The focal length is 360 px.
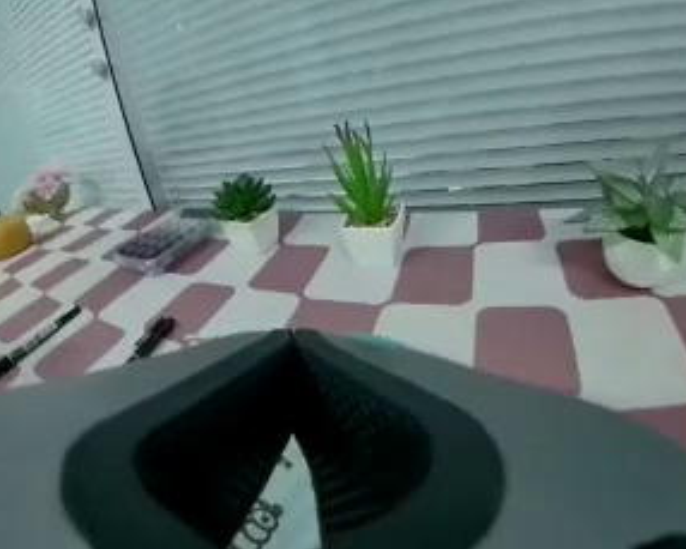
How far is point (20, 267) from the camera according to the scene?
470 millimetres

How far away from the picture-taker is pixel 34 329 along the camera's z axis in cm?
32.8

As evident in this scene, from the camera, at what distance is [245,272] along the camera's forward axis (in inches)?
14.83

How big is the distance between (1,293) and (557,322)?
2.110 feet

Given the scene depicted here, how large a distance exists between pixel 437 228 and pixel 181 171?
44.8 cm

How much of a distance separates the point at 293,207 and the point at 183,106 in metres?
0.24

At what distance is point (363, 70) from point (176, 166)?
38.5 centimetres

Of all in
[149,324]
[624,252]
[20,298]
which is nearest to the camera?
[624,252]

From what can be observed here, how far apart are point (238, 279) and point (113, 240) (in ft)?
0.96

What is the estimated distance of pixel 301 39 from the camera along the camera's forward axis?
0.37 metres

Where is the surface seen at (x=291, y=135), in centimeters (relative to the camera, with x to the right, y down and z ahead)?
(-6.7, -18.3, 45.3)

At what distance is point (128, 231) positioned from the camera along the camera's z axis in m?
0.53

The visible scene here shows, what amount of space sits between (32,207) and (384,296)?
0.75 meters

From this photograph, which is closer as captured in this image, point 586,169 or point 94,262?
point 586,169

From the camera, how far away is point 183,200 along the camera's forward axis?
2.007 ft

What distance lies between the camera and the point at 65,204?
66.3cm

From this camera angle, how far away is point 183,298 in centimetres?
35.3

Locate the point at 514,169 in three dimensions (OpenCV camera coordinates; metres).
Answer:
(0.193, -0.107, 0.377)

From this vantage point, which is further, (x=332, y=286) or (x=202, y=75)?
(x=202, y=75)

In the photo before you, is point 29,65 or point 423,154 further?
point 29,65

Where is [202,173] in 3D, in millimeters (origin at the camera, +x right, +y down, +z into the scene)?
(-234, -160, 556)

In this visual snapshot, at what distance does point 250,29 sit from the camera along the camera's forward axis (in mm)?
381

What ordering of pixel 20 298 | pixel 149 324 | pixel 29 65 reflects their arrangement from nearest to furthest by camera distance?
pixel 149 324 < pixel 20 298 < pixel 29 65
